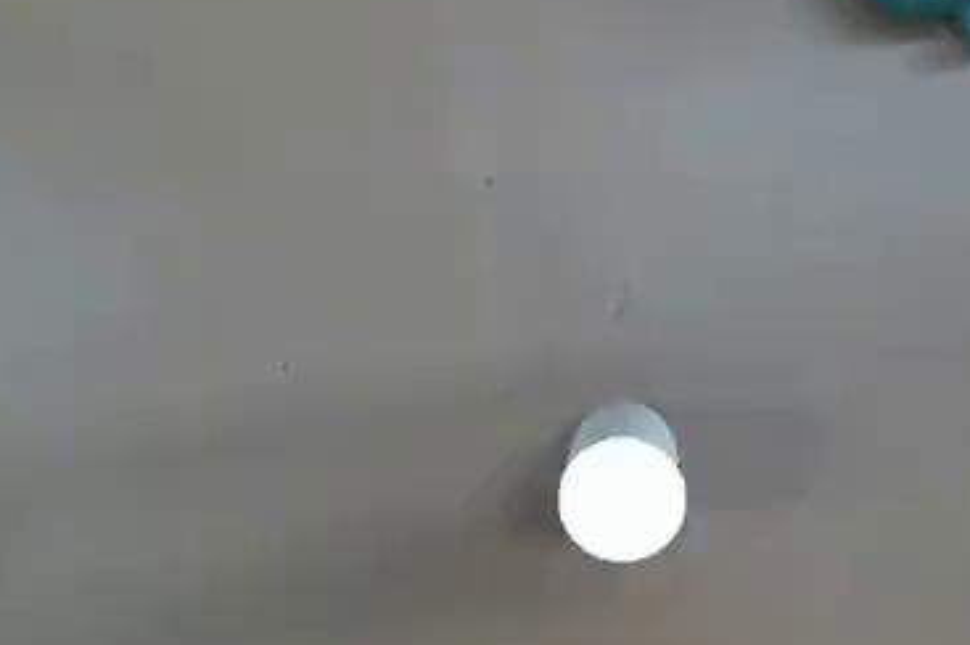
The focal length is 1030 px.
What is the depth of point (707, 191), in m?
0.553
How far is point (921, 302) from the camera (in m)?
0.560
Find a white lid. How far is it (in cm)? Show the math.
Location: (619, 487)
Endpoints: (559, 499), (685, 499)
Apparent size = 685 - 559 = 126 px
True size: about 5.7 cm
Distance = focal length * true size / apparent size = 1030 * 5.7 / 126 = 46.6 cm
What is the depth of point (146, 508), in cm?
58.3
